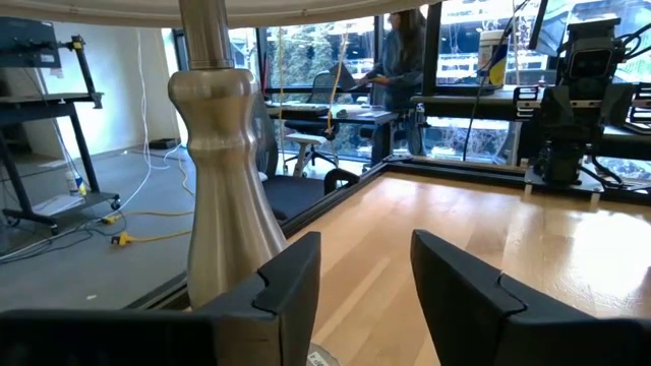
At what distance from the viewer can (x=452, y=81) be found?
118.7 cm

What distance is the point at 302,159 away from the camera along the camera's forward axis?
2098 millimetres

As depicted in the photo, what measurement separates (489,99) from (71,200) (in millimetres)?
3151

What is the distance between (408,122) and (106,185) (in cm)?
303.9

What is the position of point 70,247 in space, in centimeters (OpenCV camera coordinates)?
(-179.8, 42.6, 227.0)

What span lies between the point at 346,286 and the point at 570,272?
279 millimetres

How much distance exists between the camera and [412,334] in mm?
318

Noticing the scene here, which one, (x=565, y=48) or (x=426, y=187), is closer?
(x=565, y=48)

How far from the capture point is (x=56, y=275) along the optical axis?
6.454 ft

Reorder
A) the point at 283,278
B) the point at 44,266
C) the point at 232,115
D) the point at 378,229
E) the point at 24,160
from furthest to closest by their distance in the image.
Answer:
the point at 24,160 > the point at 44,266 > the point at 378,229 > the point at 232,115 > the point at 283,278

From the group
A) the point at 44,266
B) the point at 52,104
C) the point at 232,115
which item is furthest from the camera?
the point at 52,104

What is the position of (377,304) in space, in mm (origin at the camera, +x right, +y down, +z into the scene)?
(54, 130, 361)

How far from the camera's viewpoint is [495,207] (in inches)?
23.44

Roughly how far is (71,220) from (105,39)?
2413 mm

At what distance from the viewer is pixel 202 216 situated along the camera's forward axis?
0.520ft

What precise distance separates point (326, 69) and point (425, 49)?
9.105 ft

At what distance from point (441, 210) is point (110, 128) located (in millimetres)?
4612

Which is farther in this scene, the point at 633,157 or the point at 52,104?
the point at 52,104

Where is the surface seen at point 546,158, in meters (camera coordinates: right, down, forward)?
(0.444, -0.058, 0.664)

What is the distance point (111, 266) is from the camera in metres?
2.041

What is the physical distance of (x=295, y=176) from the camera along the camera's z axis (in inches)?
80.49

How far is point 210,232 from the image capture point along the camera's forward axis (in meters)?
0.158

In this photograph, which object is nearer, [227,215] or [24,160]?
[227,215]
